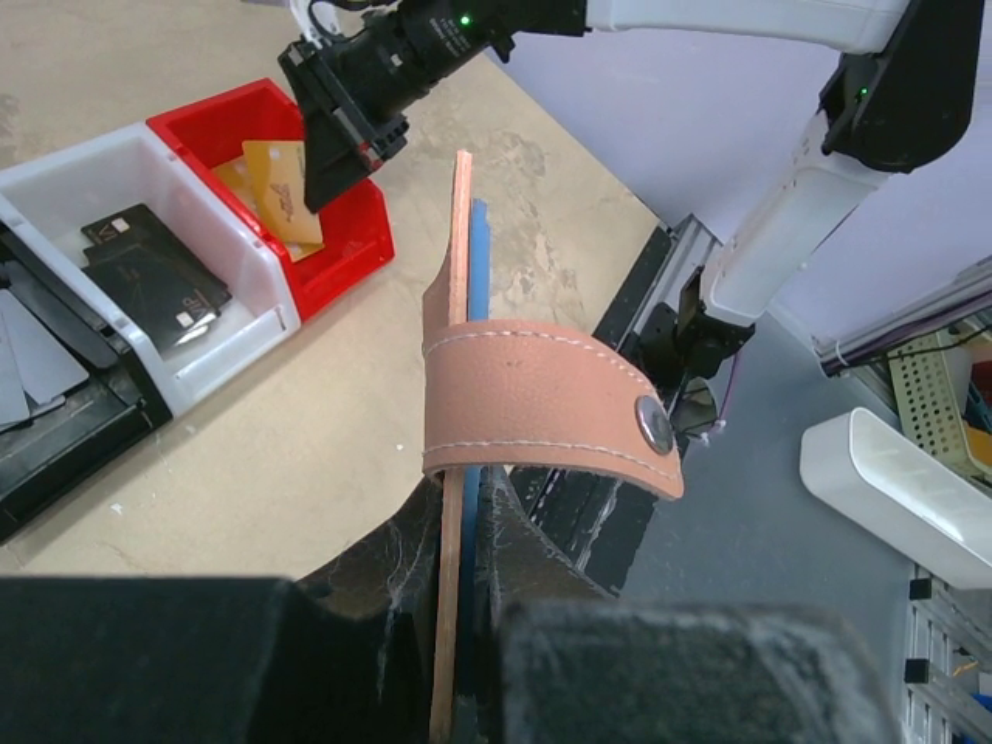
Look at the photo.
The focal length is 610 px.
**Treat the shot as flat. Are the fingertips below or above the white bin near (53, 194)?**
below

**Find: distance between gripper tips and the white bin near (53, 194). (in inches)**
17.1 inches

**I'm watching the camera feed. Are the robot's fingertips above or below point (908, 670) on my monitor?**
above

